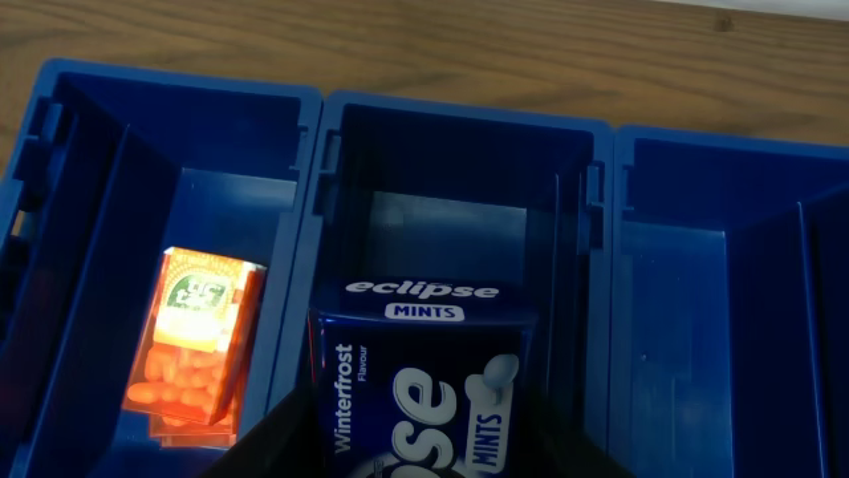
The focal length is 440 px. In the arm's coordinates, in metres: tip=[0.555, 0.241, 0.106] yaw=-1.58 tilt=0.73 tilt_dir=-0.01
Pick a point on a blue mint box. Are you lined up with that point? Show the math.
Blue mint box: pixel (422, 379)
Where the gripper would land if it went straight down: (423, 376)
Offset right in the image ≈ -0.001 m
Offset up in the image ≈ 0.002 m
Image right, in the arm's axes = (cos(yaw), sin(yaw)) = (cos(-1.58), sin(-1.58)) = (-0.009, -1.000)
Image up, in the arm's axes = (-sin(yaw), cos(yaw)) = (1.000, -0.009)
Move = offset right × image right + offset up × image up = -0.001 × (-0.009, -1.000) + 0.002 × (1.000, -0.009) = (0.002, 0.001) m
Goal = tip + move = (0.555, 0.241) + (0.002, 0.001) = (0.557, 0.242) m
Distance to move = √(0.002² + 0.001²) = 0.002 m
Lined up (within 0.02 m)? 0.002 < 0.02, so yes
